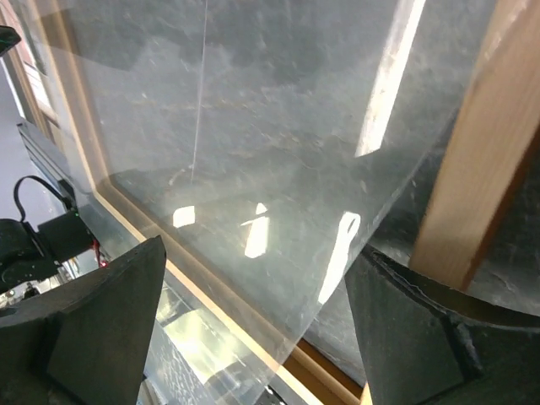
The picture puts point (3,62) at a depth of 0.501 metres.
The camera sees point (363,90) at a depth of 0.124 metres.
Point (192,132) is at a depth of 0.216 metres.
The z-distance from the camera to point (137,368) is 0.113 metres.
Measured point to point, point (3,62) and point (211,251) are 0.471 metres apart.
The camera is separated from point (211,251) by 0.269 metres.
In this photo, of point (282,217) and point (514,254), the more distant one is point (282,217).
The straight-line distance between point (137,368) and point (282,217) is 0.100 metres.
